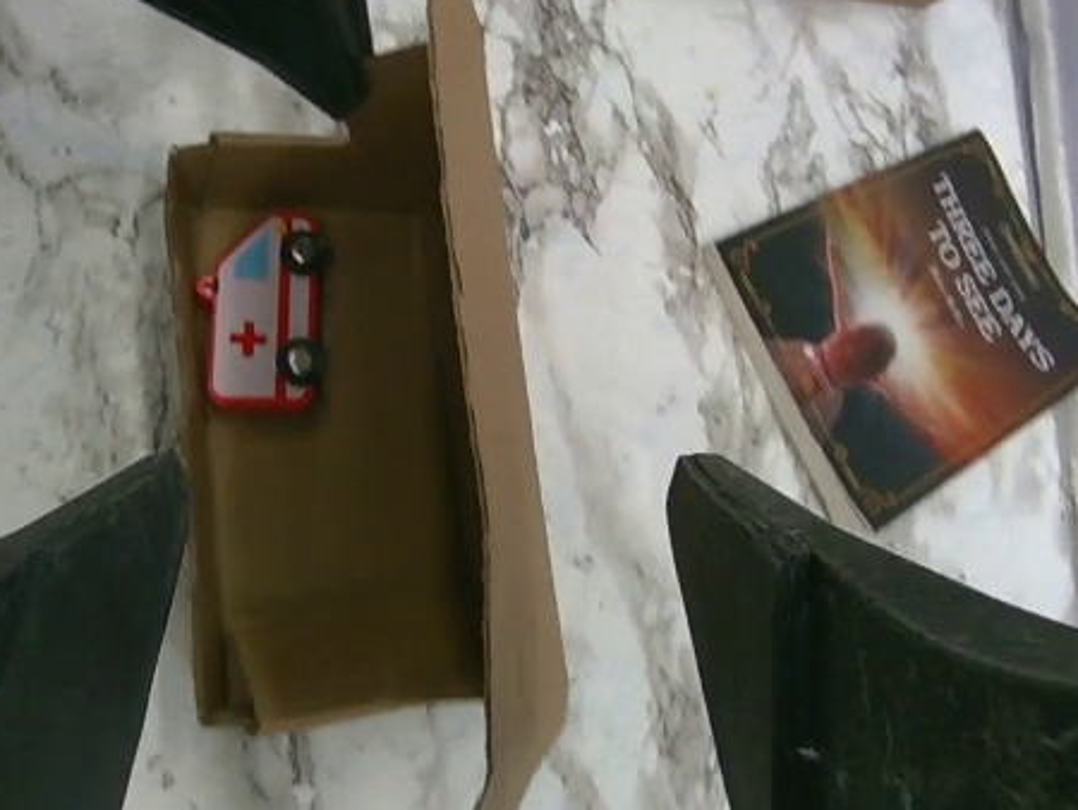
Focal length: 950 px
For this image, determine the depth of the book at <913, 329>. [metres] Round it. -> 0.45 metres
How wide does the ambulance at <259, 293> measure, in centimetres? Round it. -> 4 centimetres
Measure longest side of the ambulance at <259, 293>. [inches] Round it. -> 3 inches
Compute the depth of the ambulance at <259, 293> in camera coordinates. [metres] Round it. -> 0.32 metres
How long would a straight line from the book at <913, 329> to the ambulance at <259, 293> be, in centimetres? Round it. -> 32 centimetres
